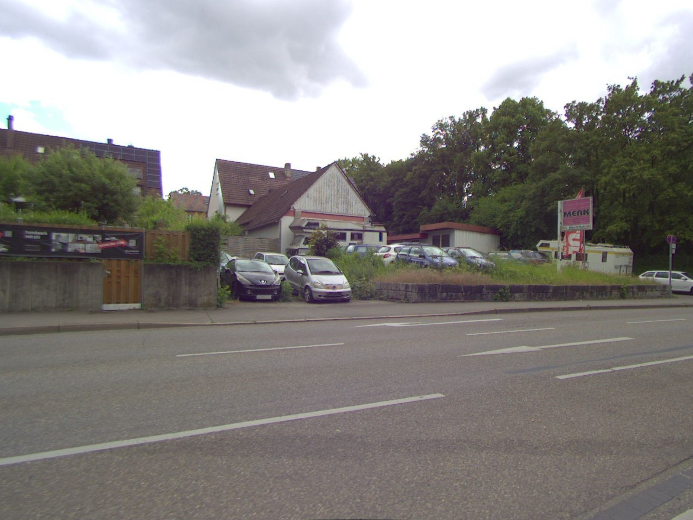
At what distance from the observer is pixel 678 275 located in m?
27.0

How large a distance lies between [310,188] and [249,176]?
21180 mm

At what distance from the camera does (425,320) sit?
429 inches

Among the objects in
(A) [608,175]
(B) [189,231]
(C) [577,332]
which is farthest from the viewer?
(A) [608,175]

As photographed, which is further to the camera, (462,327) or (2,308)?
(2,308)

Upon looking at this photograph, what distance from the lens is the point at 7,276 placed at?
10593 millimetres

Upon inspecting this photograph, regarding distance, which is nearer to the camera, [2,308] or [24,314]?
[24,314]

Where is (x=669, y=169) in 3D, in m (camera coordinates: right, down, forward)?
(23.57, -6.34, 30.49)

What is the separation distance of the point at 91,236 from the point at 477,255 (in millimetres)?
15139

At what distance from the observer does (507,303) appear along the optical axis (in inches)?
580

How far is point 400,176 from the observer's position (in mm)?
61324

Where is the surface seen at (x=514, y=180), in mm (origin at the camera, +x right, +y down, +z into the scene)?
(18333, -8317, 46007)

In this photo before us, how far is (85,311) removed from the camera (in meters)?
10.5

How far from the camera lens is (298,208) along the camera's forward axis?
31.5 metres

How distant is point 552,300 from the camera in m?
16.1

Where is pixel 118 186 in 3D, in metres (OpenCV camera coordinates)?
(-10.78, -3.37, 20.55)

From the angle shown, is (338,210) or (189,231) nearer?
(189,231)

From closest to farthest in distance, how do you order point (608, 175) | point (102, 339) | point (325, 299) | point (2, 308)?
point (102, 339), point (2, 308), point (325, 299), point (608, 175)

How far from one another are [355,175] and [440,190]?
16552mm

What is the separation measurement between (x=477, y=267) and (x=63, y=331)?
15315mm

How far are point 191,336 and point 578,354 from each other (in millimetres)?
6832

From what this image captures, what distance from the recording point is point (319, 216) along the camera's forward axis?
1138 inches

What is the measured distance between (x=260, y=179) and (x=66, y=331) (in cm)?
4467
